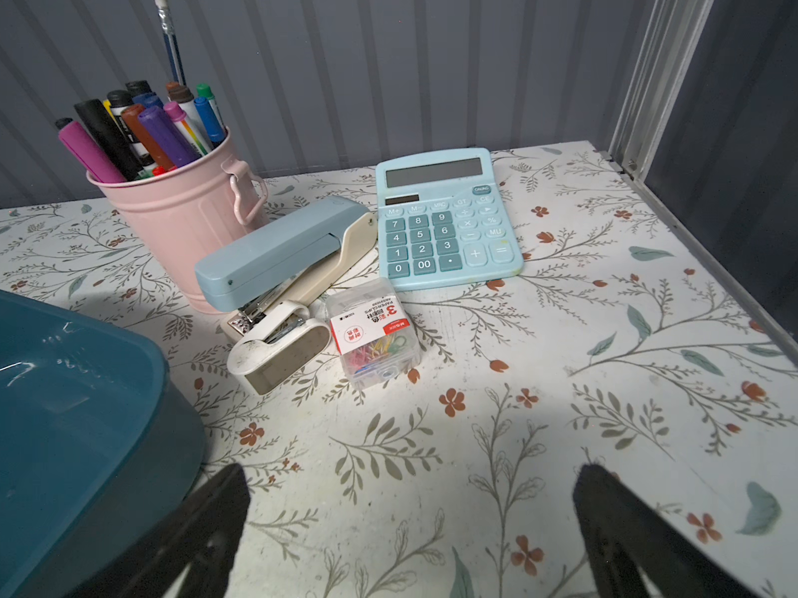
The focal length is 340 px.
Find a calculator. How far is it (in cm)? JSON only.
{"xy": [446, 233], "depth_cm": 29.5}
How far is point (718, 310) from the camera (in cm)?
23.6
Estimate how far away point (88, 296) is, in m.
0.315
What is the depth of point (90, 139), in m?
0.202
